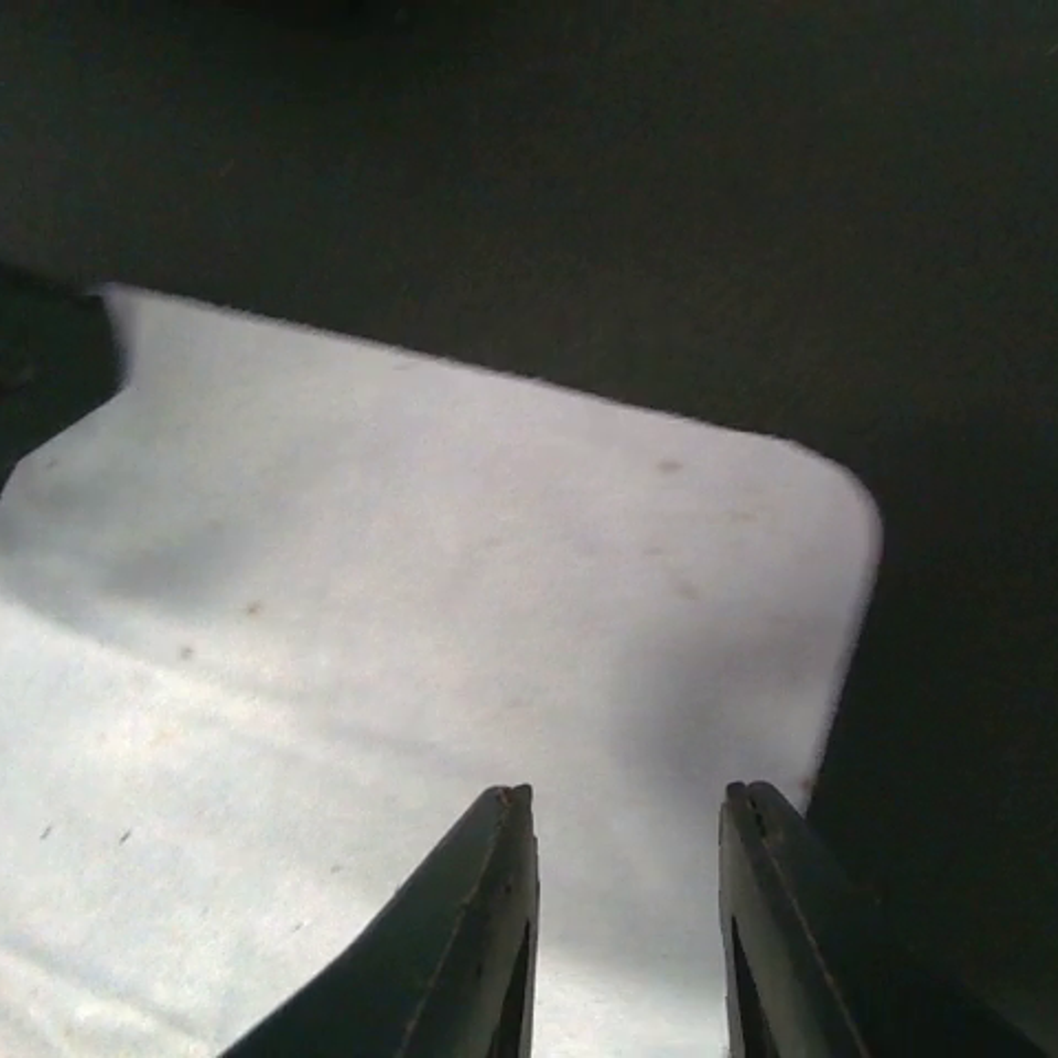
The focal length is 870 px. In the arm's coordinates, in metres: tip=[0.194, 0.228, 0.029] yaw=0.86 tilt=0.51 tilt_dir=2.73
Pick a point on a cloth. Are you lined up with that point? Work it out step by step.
Cloth: at (331, 585)
Going straight down, the gripper lands at: (655, 779)
Gap right in the image ≈ -0.048 m
Gap up in the image ≈ 0.027 m
Image right, in the arm's axes = (cos(yaw), sin(yaw)) = (cos(0.86), sin(0.86)) = (0.652, 0.758)
Image up, in the arm's axes = (-sin(yaw), cos(yaw)) = (-0.758, 0.652)
Move = gap right × image right + gap up × image up = -0.048 × (0.652, 0.758) + 0.027 × (-0.758, 0.652) = (-0.052, -0.019) m
New position = tip + move = (0.194, 0.228) + (-0.052, -0.019) = (0.142, 0.209) m
Distance to move = √((-0.052)² + (-0.019)²) = 0.055 m
Lined up (within 0.02 m)? 0.055 ≥ 0.02, so no
